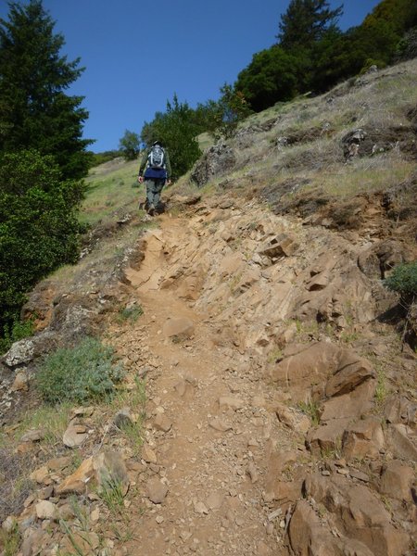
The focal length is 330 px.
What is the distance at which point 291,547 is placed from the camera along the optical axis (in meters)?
2.71

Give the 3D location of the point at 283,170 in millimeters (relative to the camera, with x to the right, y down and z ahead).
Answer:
(2018, -2895, 8906)

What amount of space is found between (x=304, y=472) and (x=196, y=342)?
2.72 meters

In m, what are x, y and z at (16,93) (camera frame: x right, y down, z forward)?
(-9.78, -9.41, 16.75)

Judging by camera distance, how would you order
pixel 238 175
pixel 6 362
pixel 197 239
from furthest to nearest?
pixel 238 175 > pixel 197 239 > pixel 6 362

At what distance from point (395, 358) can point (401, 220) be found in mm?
2659

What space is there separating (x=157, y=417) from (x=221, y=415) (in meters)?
0.80

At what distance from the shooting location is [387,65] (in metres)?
21.2

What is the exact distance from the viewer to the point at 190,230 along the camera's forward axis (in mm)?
8578

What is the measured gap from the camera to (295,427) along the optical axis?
364 centimetres

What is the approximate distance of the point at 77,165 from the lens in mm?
18078

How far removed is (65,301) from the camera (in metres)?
7.08

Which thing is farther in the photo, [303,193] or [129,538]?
[303,193]

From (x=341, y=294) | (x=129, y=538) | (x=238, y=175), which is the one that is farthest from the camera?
(x=238, y=175)

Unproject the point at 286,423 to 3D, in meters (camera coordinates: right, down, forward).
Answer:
(0.89, 1.64, 3.73)

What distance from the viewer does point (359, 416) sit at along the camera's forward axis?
3.24 metres

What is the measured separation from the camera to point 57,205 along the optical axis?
10.7m

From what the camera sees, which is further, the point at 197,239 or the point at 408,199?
the point at 197,239

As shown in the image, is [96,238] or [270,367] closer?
[270,367]

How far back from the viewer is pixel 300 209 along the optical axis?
6.74 meters

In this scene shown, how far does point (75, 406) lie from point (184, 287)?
3.12m

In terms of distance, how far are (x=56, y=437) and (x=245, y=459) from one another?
2413 millimetres

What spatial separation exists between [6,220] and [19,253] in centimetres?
147
